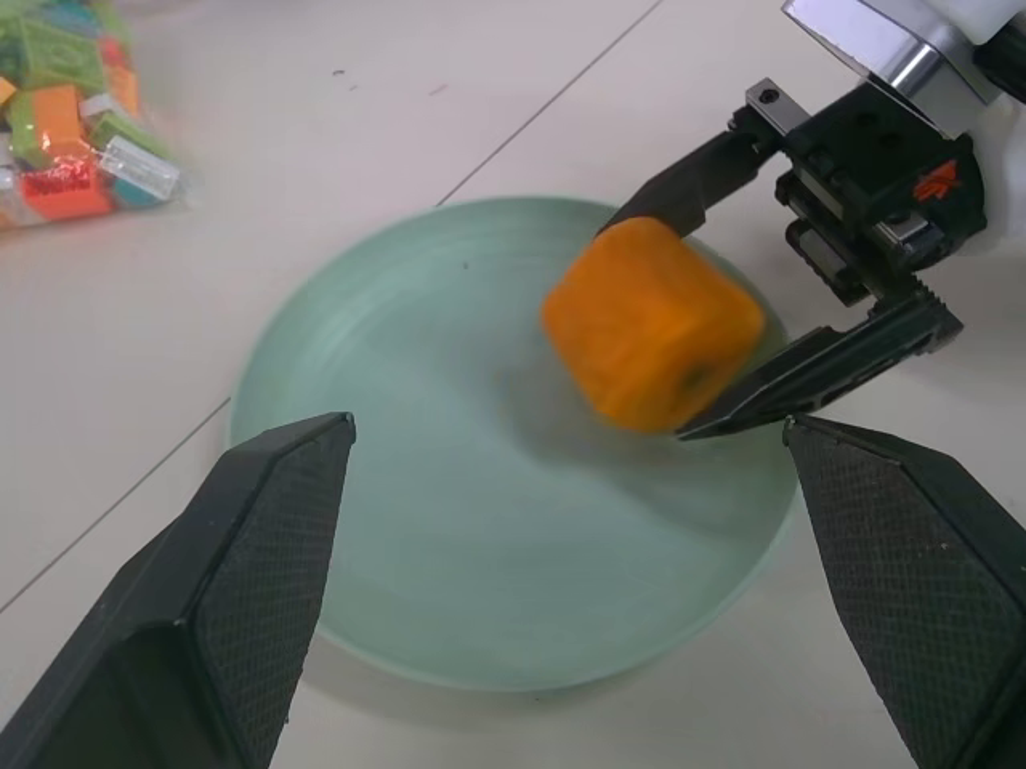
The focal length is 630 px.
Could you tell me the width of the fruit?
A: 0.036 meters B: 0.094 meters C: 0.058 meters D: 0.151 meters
C
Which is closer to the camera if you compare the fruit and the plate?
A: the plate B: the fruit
B
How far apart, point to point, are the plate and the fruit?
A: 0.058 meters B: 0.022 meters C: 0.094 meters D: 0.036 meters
C
